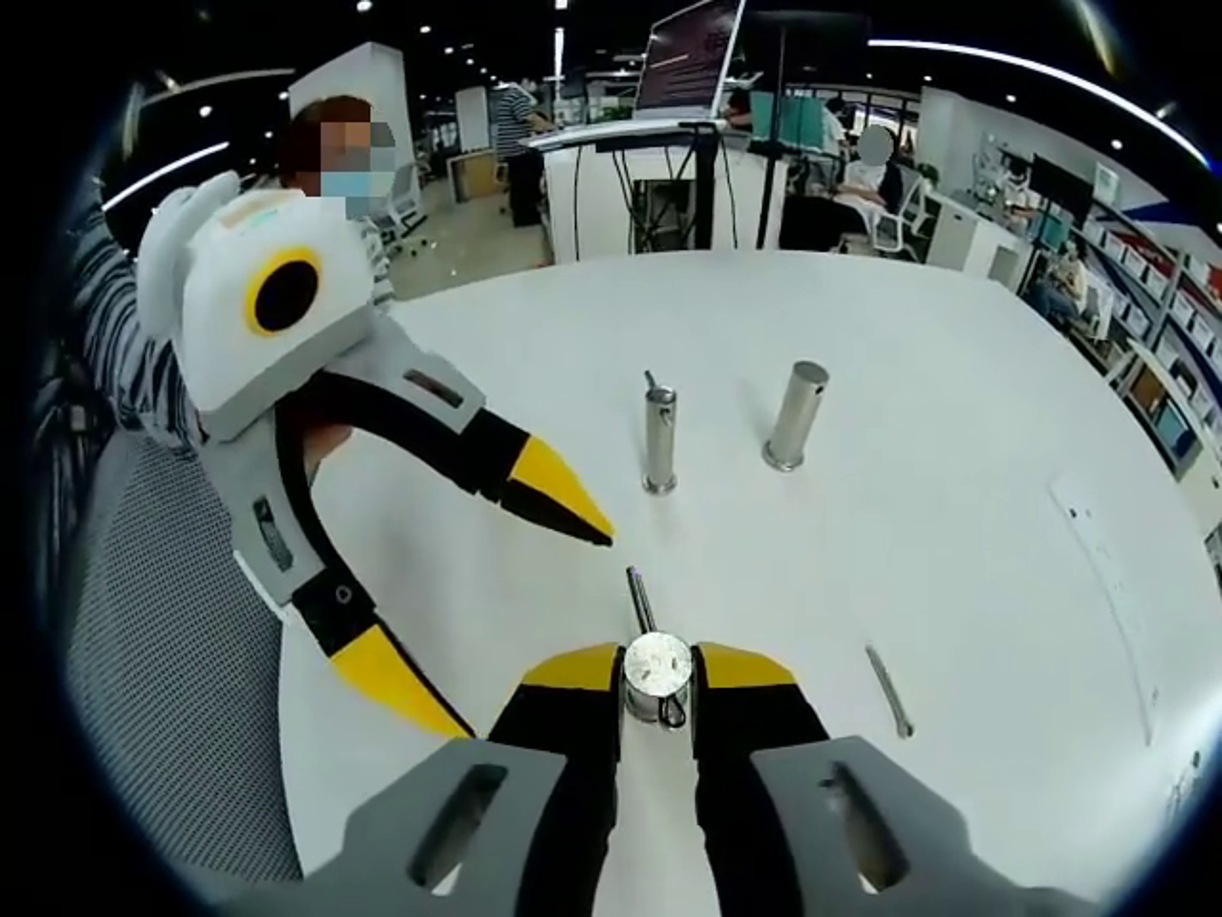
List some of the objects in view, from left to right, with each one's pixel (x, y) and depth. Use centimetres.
- white office chair: [398, 218]; 243.8 cm
- white office chair: [888, 232]; 169.9 cm

